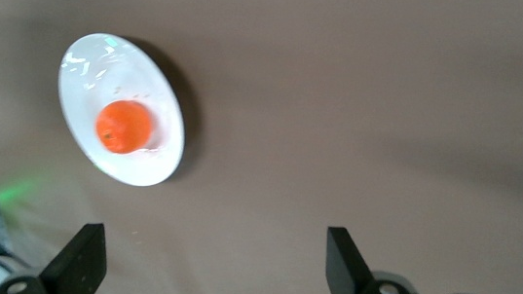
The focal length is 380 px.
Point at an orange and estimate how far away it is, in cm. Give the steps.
Pixel: (123, 127)
Opposite edges: (95, 127), (154, 127)
Span in the image = 154 − 95 = 59 px
Real span ≈ 7.6 cm
Distance from the camera = focal length × real span / span in the image = 380 × 7.6 / 59 = 48.9 cm
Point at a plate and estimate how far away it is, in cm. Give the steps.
Pixel: (110, 72)
Opposite edges: (84, 36), (158, 183)
Span in the image = √((158 − 84)² + (183 − 36)²) = 165 px
Real span ≈ 22.3 cm
Distance from the camera = focal length × real span / span in the image = 380 × 22.3 / 165 = 51.4 cm
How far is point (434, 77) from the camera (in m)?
0.35
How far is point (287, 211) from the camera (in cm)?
48.1
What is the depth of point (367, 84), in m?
0.38
